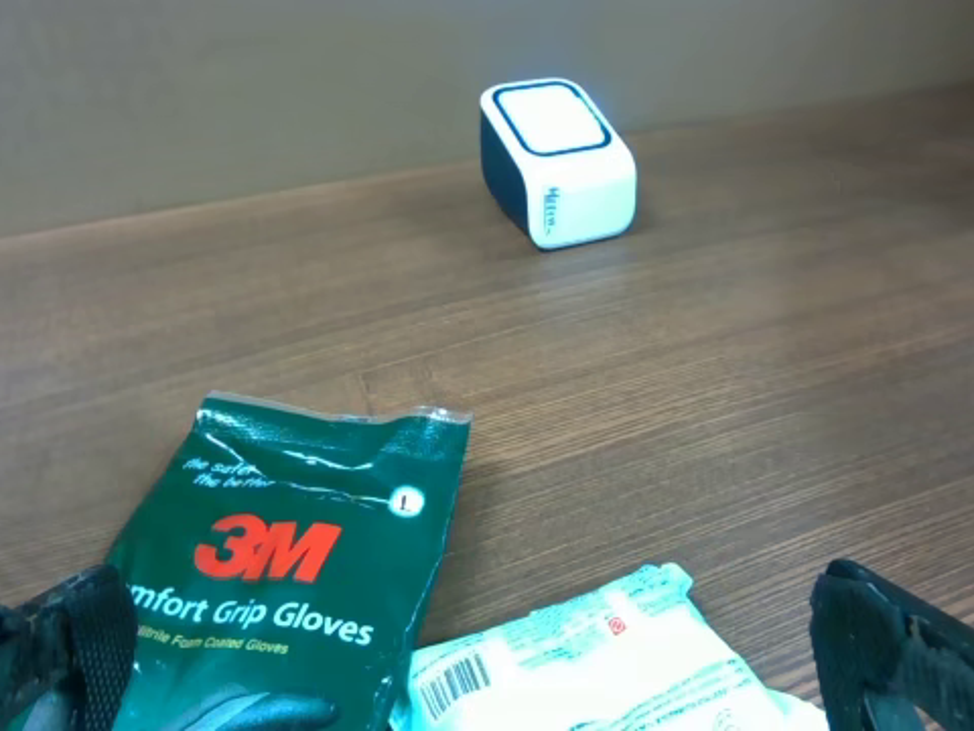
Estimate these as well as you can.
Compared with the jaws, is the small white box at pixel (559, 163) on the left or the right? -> The lateral correction needed for the small white box at pixel (559, 163) is to the right.
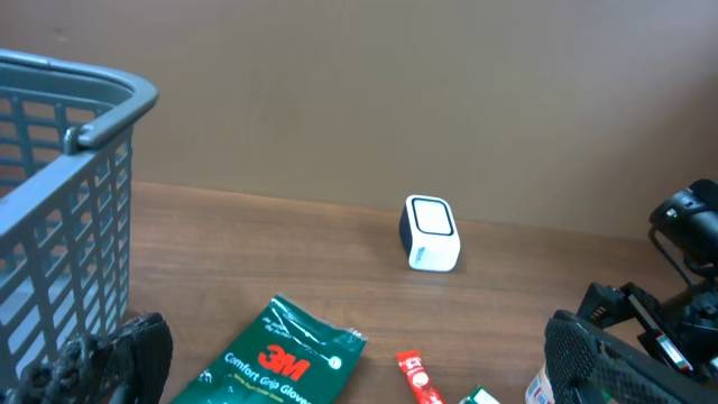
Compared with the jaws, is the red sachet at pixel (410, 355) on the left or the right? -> The lateral correction needed for the red sachet at pixel (410, 355) is to the right.
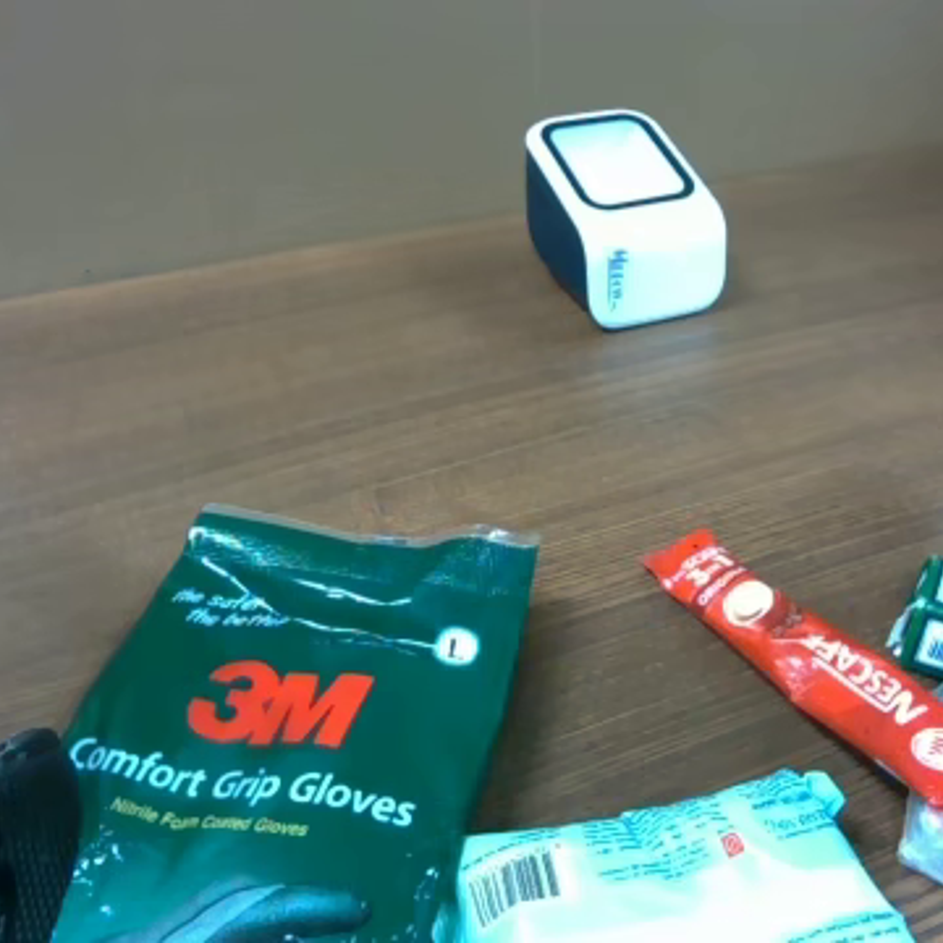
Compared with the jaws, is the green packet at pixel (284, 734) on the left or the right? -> The lateral correction needed for the green packet at pixel (284, 734) is to the left.
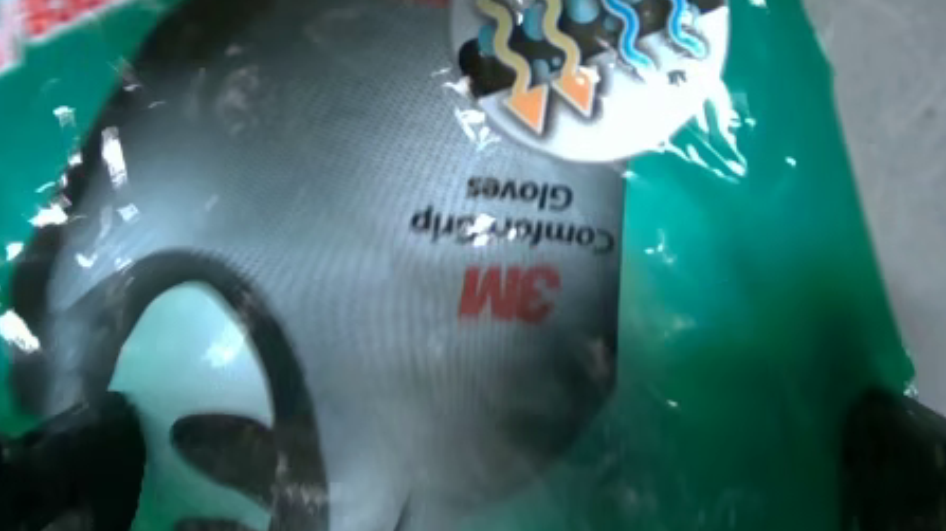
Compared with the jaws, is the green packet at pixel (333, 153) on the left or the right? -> The lateral correction needed for the green packet at pixel (333, 153) is to the left.
